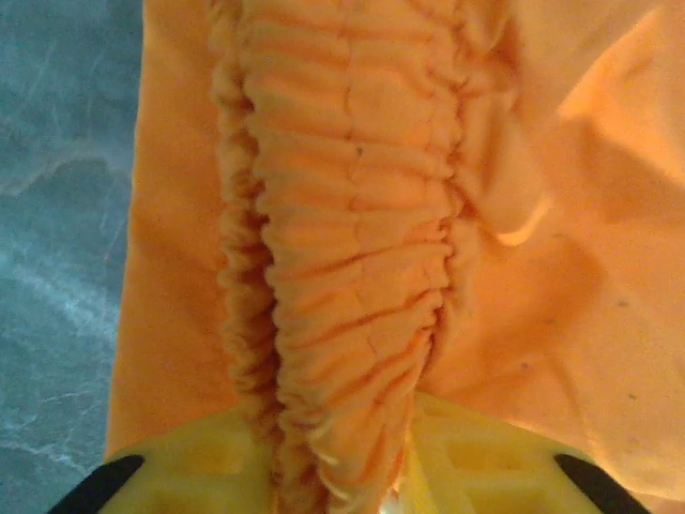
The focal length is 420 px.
Find the depth of the point at x=668, y=202. No need to be exact.
Answer:
11 cm
Which is the more faraway one, the point at x=405, y=222 or the point at x=469, y=360?
Answer:
The point at x=469, y=360
Compute the norm of the vector from the point at x=668, y=202 to the point at x=469, y=360. No need to be exact.
Answer:
7 cm
Let me know the depth of the point at x=56, y=228. No need to be exact.
Answer:
11 cm
Where along the depth axis is the point at x=157, y=189, counting from the camera? No need to be exact.
Answer:
10 cm
